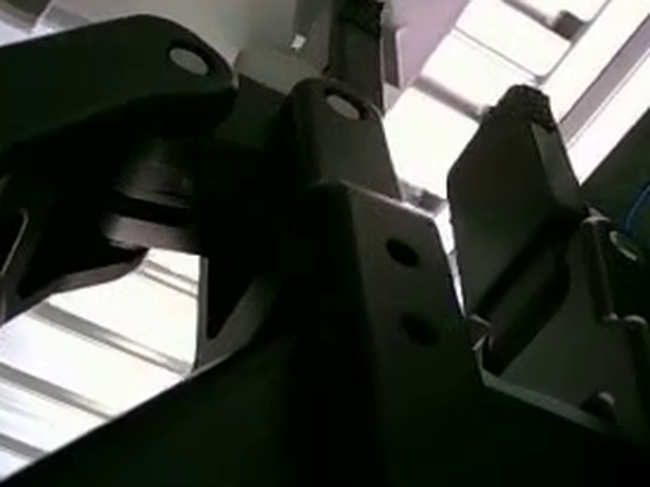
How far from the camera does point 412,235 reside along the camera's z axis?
0.099m

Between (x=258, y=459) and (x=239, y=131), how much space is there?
0.049m

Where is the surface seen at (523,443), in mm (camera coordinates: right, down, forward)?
(18, 18, 85)

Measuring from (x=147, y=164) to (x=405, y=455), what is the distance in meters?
0.052

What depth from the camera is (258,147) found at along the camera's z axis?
0.371ft

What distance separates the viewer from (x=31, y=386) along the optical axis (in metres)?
0.408

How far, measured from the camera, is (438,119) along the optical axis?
1.020 feet

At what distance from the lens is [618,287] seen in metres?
0.115

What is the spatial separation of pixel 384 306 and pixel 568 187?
2.39 inches

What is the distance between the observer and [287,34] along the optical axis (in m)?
0.287

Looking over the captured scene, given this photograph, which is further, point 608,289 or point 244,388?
point 608,289

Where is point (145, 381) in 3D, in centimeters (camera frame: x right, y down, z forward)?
(-7.7, 5.9, 41.2)

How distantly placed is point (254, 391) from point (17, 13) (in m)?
0.193

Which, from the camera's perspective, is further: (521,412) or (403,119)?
(403,119)

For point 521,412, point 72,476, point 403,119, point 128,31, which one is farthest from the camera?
point 403,119

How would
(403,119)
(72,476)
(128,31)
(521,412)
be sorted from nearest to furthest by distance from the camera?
(72,476), (521,412), (128,31), (403,119)

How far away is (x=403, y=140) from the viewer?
316 millimetres

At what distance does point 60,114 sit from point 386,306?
39mm

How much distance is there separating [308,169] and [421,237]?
1.6 centimetres

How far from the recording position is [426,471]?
0.237 ft

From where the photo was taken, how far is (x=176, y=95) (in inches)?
4.21

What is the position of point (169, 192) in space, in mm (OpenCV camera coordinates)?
(-18, -6, 111)

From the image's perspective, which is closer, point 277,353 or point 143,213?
point 277,353
